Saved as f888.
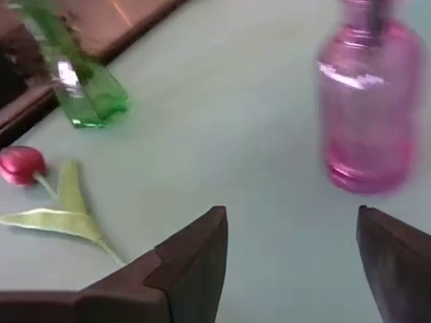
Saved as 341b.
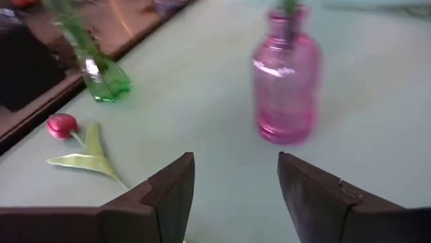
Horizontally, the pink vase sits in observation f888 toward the right.
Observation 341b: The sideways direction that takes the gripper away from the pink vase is left.
